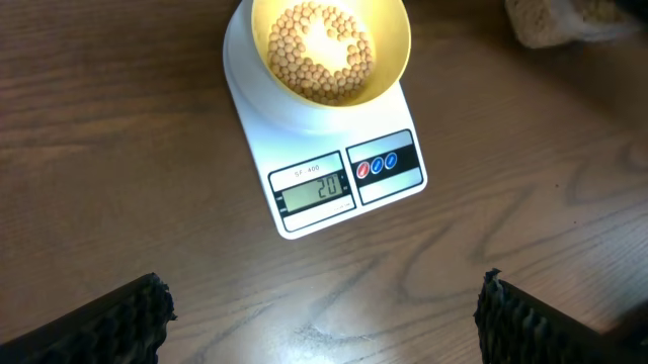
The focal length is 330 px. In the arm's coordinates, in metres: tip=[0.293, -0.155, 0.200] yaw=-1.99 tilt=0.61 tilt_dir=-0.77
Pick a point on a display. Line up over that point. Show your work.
Display: at (322, 188)
Spot straight below the gripper: (270, 244)
Offset right in the picture ≈ 0.042 m
Offset up in the picture ≈ 0.051 m
Picture right, in the arm's axes = (cos(yaw), sin(yaw)) = (cos(-1.99), sin(-1.99)) = (-0.407, -0.913)
Picture up, in the arm's axes = (-sin(yaw), cos(yaw)) = (0.913, -0.407)
Move = offset right × picture right + offset up × picture up = 0.042 × (-0.407, -0.913) + 0.051 × (0.913, -0.407) = (0.029, -0.059) m
New position = tip + move = (0.293, -0.155) + (0.029, -0.059) = (0.322, -0.214) m
Length of the move = √(0.029² + (-0.059)²) = 0.066 m
Lined up already (within 0.02 m)? 0.066 ≥ 0.02, so no
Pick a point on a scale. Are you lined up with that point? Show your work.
Scale: at (338, 158)
Spot straight below the gripper: (270, 244)
Offset right in the picture ≈ 0.056 m
Offset up in the picture ≈ 0.078 m
Picture right, in the arm's axes = (cos(yaw), sin(yaw)) = (cos(-1.99), sin(-1.99)) = (-0.407, -0.913)
Picture up, in the arm's axes = (-sin(yaw), cos(yaw)) = (0.913, -0.407)
Move = offset right × picture right + offset up × picture up = 0.056 × (-0.407, -0.913) + 0.078 × (0.913, -0.407) = (0.048, -0.083) m
New position = tip + move = (0.293, -0.155) + (0.048, -0.083) = (0.341, -0.238) m
Length of the move = √(0.048² + (-0.083)²) = 0.096 m
Lined up (within 0.02 m)? 0.096 ≥ 0.02, so no
